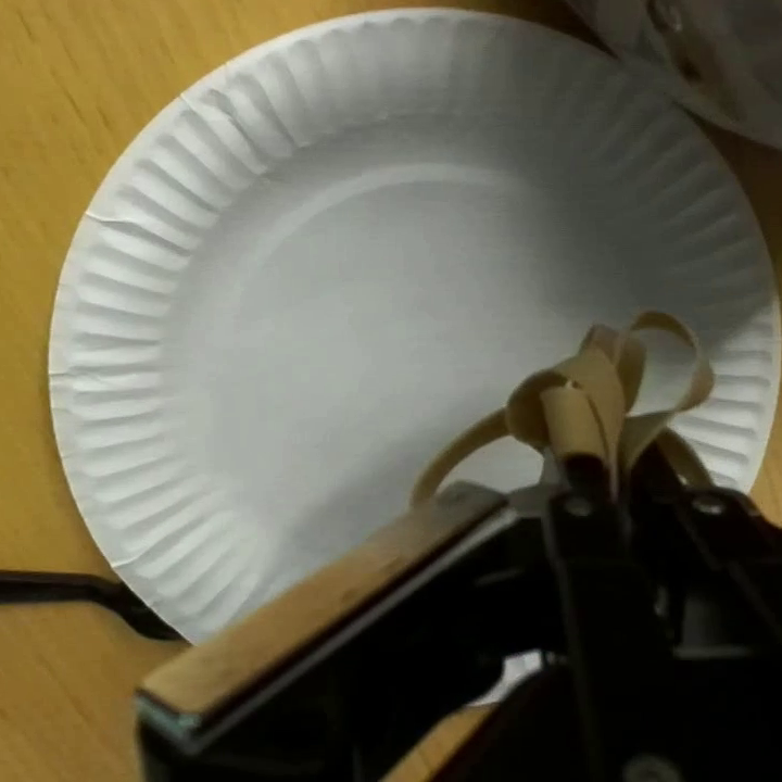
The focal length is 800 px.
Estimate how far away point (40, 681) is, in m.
0.283
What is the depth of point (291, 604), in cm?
10.2
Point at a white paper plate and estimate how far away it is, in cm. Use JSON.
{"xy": [419, 193], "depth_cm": 24.5}
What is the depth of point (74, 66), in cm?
22.4
